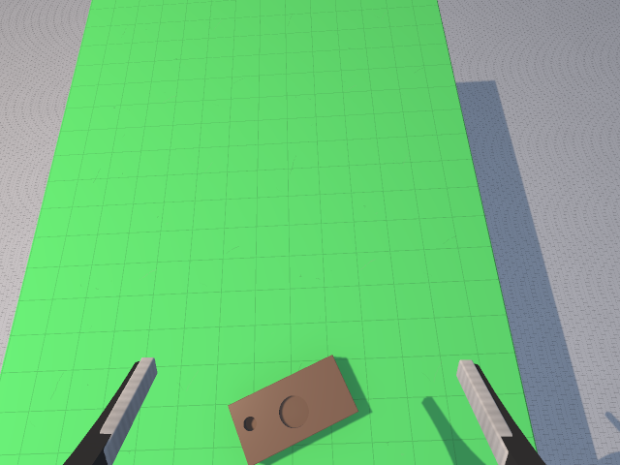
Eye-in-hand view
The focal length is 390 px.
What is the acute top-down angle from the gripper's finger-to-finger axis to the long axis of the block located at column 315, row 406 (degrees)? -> about 25°
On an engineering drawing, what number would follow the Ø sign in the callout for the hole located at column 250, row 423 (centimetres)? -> about 1.2 cm
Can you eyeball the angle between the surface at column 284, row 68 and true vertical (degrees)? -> about 90°
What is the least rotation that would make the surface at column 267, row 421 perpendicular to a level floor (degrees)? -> about 90°
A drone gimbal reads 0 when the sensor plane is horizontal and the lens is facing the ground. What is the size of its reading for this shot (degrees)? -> about 22°
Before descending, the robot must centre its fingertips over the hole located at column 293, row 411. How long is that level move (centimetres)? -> about 3.6 cm
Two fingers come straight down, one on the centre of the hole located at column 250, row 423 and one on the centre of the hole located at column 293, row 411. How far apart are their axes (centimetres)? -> about 4.0 cm
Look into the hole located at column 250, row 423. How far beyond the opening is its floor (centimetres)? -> about 1.1 cm
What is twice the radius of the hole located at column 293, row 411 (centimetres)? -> about 2.6 cm
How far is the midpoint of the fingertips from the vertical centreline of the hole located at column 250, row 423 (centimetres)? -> about 7.2 cm
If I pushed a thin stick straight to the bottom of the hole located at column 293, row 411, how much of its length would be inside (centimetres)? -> about 0.5 cm
